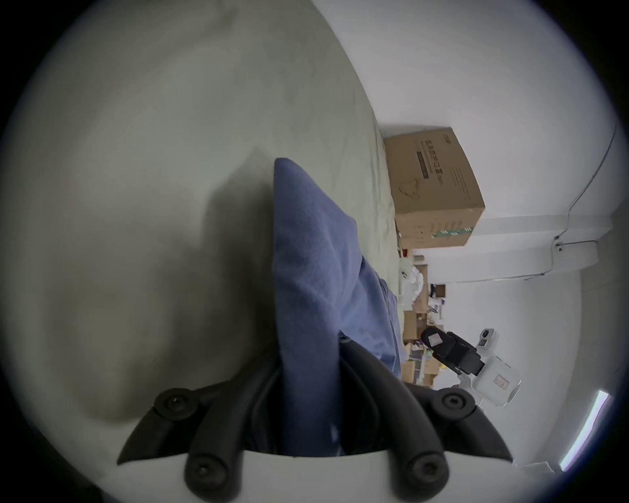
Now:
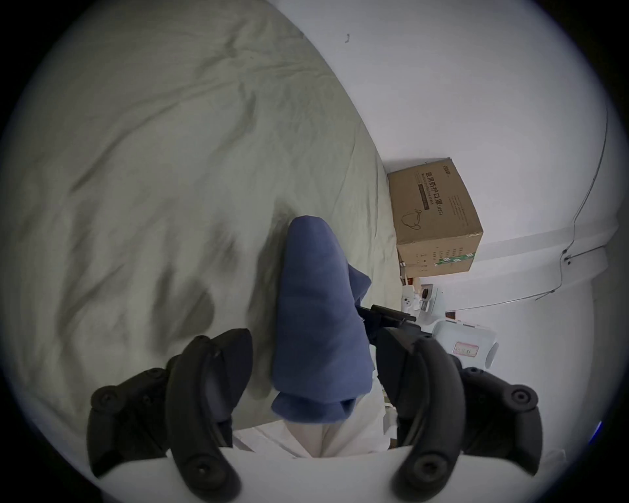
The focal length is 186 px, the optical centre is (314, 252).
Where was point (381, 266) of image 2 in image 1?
[385, 238]
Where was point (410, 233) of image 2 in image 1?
[408, 203]
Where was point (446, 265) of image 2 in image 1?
[443, 238]
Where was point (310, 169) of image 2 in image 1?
[311, 109]
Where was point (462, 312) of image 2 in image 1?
[455, 285]
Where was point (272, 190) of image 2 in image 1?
[258, 122]
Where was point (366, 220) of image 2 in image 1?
[371, 184]
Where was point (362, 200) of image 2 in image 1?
[366, 161]
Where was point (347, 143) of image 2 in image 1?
[349, 97]
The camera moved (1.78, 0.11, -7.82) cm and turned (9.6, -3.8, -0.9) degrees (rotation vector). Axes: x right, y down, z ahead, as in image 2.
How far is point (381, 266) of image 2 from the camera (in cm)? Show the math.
In image 1: (385, 238)
Lens distortion: small
Corrected for the turn = (385, 238) rotated by (-9.6, 3.8, 0.9) degrees = (400, 271)
Disparity in x = 400 - 381 = 19 px
Pixels from centre = 400 - 314 = 86 px
Depth = (focal length * move right - pixels from centre * move ahead) / disparity = (186 * 1.78 - 86 * (-7.82)) / 19 = (331.08 - (-672.52)) / 19 = 1003.6 / 19 = 52.8 cm
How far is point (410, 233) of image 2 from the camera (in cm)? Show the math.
In image 1: (408, 203)
Lens distortion: too large to triangulate
Depth by eye ≈ 92.0 cm
